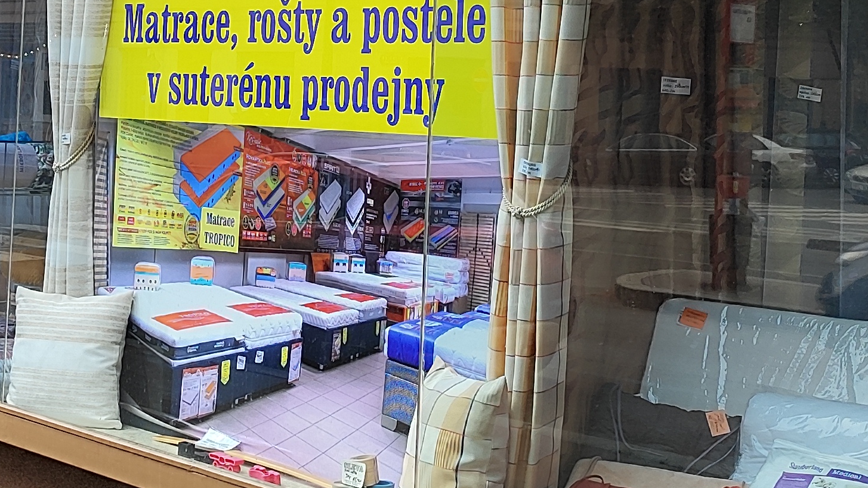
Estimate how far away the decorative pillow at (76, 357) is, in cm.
493.9
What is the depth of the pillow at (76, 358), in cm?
493.9
